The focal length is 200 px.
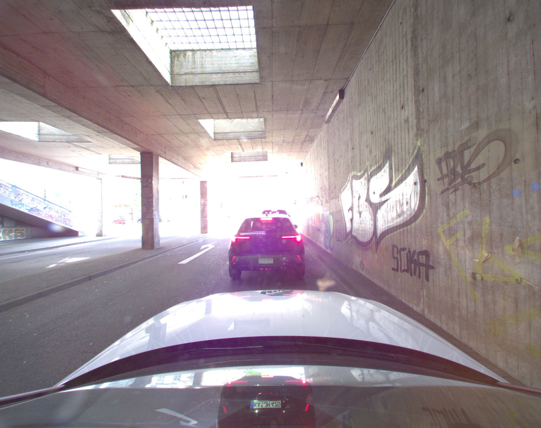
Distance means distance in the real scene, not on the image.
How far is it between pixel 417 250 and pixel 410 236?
0.80ft

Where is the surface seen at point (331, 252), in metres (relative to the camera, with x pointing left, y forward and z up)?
(-2.03, 7.17, -1.40)

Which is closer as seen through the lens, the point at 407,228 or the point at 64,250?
the point at 407,228

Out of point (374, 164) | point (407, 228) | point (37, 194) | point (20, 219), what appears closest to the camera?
point (407, 228)

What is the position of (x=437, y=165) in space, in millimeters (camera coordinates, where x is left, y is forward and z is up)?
(-2032, 2517, 578)

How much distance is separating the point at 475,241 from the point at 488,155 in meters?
0.83

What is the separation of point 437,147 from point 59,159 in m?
17.3

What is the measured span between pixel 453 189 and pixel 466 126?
66 centimetres

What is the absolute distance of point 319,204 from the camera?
895 cm

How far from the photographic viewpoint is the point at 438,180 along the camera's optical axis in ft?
8.22

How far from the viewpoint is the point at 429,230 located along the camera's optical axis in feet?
8.81

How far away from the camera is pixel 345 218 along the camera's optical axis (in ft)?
18.9

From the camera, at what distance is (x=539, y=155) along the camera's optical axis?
1557 millimetres

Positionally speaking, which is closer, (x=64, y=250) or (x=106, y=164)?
(x=64, y=250)

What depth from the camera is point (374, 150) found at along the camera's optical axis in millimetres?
4059

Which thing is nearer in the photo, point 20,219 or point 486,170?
point 486,170

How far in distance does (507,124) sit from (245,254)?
4.02 meters

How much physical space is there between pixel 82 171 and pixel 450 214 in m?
19.5

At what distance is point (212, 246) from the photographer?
969cm

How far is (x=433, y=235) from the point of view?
102 inches

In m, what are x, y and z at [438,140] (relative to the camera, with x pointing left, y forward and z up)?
(-2.01, 2.48, 0.87)

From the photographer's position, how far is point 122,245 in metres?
10.8

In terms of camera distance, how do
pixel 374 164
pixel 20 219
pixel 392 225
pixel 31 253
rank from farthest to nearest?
pixel 20 219, pixel 31 253, pixel 374 164, pixel 392 225
